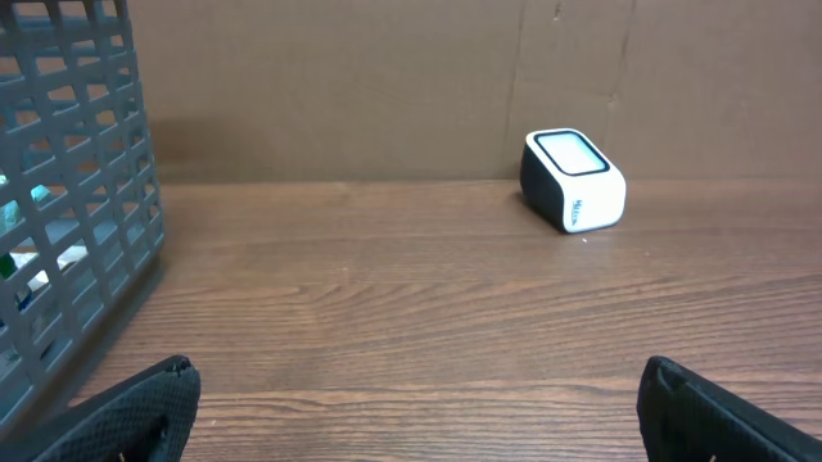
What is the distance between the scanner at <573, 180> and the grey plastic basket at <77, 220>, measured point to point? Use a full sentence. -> The vector from the scanner at <573, 180> to the grey plastic basket at <77, 220> has a length of 45.4 cm.
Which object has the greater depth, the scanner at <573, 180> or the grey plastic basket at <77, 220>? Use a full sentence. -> As for the scanner at <573, 180> and the grey plastic basket at <77, 220>, the farther away is the scanner.
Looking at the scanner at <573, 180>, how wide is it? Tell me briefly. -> The scanner at <573, 180> has a width of 12.2 cm.
